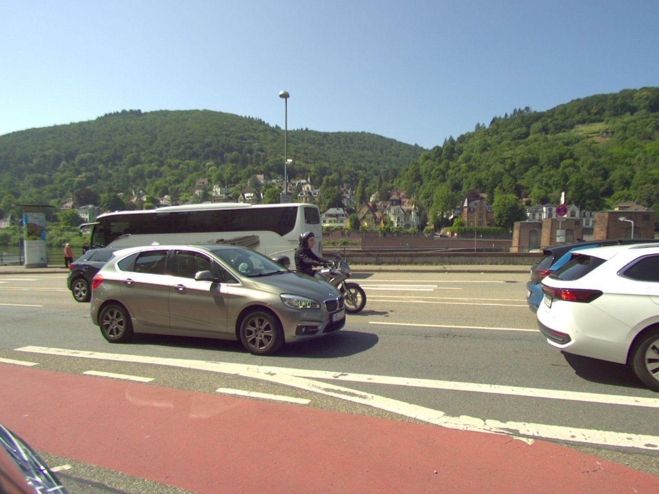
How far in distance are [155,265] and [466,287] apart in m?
10.7

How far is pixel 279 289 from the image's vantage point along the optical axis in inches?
228

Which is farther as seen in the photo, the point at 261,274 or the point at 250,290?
the point at 261,274

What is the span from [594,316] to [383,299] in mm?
7465

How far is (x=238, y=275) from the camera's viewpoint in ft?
19.8

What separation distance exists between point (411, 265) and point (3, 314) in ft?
59.7

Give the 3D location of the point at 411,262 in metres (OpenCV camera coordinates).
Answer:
(4.72, 0.89, 23.55)

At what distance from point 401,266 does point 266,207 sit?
28.0ft

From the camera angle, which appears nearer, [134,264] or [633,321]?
[633,321]

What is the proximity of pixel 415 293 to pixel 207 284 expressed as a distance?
27.9 ft

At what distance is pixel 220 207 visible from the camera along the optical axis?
825 inches

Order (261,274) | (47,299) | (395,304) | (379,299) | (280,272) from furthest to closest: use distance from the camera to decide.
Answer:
(47,299) > (379,299) > (395,304) > (280,272) > (261,274)

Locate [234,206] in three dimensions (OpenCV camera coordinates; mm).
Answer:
(-4666, -1965, 20719)

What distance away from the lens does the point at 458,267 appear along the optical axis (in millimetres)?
22365

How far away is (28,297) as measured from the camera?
14038 millimetres

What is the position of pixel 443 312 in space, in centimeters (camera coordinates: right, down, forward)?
(253, 141, 906)

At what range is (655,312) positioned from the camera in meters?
3.90

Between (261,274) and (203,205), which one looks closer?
(261,274)

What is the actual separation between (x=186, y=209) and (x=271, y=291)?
57.0ft

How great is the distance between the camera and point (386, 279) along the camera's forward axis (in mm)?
19314

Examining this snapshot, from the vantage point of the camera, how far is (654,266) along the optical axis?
13.2 feet

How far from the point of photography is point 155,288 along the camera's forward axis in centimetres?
633

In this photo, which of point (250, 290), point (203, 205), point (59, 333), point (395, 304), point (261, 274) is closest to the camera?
point (250, 290)
